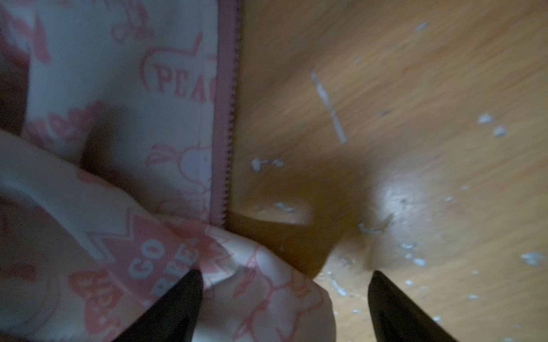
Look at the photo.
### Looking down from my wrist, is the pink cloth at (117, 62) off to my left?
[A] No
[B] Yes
B

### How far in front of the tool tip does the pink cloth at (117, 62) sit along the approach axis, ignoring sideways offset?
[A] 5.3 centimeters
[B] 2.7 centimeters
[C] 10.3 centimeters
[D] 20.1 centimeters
B

